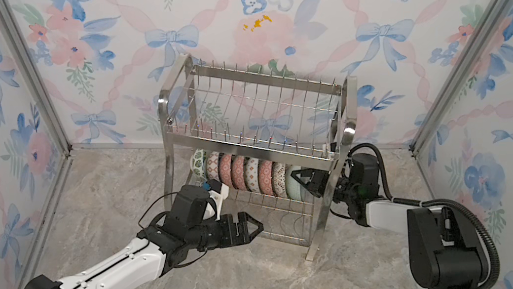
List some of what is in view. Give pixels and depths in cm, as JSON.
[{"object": "black floral bowl", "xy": [225, 161], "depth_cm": 102.3}, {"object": "black floral bowl", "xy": [266, 181], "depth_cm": 99.9}, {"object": "maroon patterned white bowl", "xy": [279, 168], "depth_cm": 100.6}, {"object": "blue triangle pattern bowl", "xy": [212, 158], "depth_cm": 102.7}, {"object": "green leaf pattern bowl", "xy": [198, 177], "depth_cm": 104.2}, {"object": "green geometric pattern bowl", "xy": [252, 163], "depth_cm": 101.7}]
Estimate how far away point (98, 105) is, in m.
1.146
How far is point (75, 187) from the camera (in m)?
1.127
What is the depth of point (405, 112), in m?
1.168
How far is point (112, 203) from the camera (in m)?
1.083
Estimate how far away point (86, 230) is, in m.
1.028
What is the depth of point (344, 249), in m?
0.996
